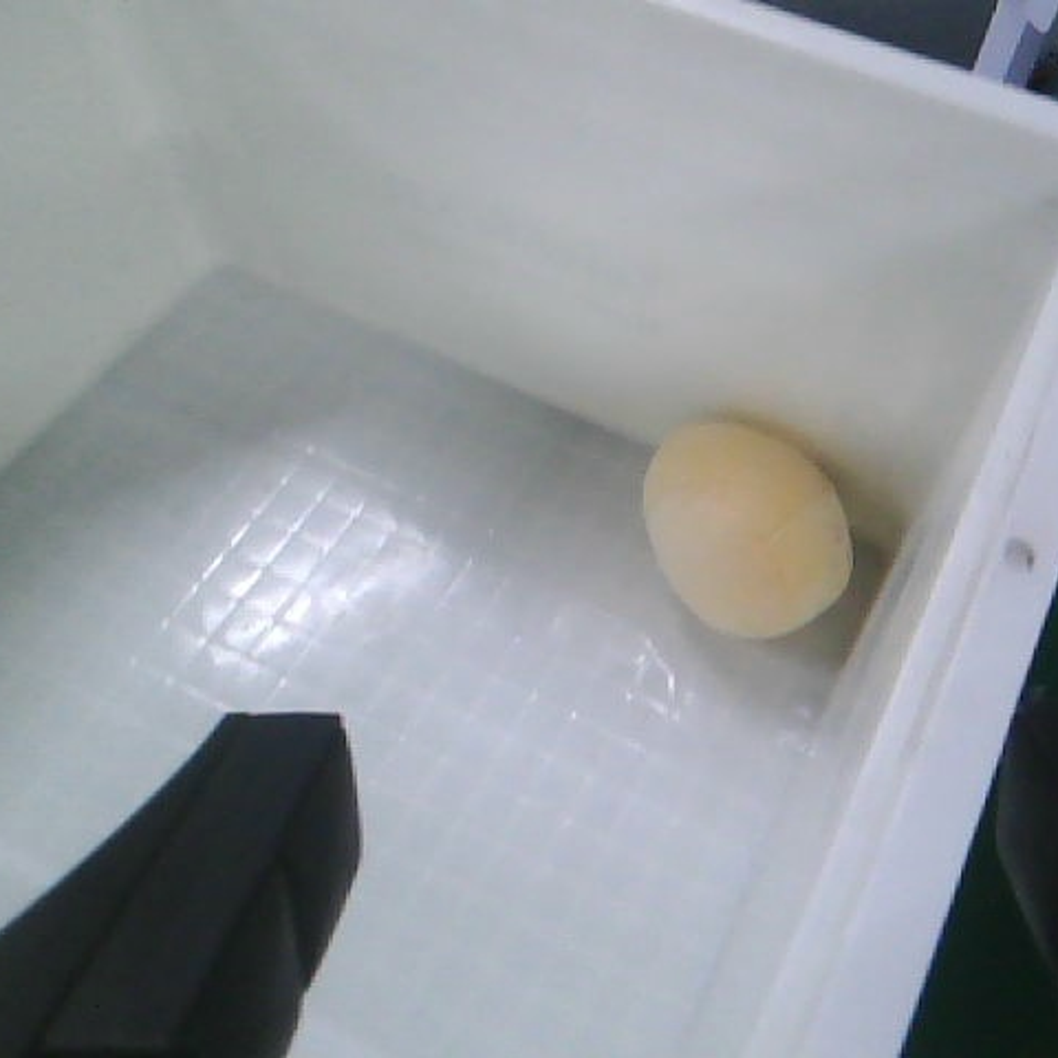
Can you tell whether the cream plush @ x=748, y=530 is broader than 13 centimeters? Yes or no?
No

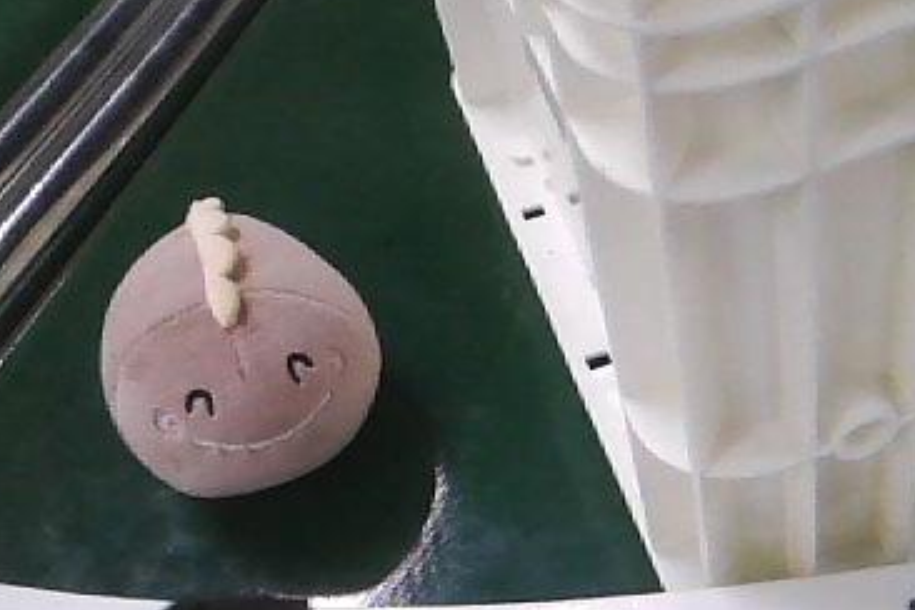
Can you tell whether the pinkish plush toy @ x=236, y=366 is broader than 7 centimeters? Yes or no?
Yes

